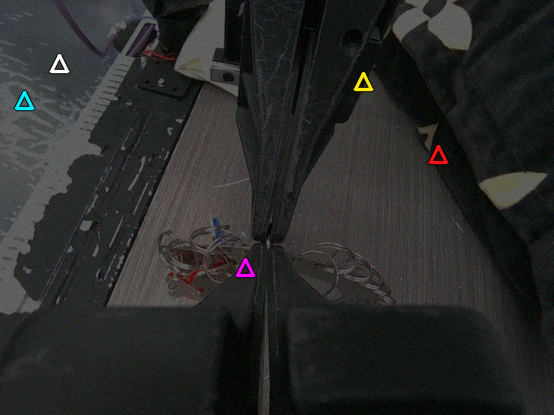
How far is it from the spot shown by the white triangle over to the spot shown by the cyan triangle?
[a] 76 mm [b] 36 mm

[a] 76 mm

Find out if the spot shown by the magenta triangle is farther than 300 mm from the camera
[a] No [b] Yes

[a] No

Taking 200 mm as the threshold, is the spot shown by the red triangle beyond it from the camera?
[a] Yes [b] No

[a] Yes

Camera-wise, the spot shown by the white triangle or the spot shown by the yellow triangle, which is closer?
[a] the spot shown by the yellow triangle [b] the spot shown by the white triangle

[a] the spot shown by the yellow triangle

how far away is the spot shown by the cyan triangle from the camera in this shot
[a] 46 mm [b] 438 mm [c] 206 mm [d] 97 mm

[b] 438 mm

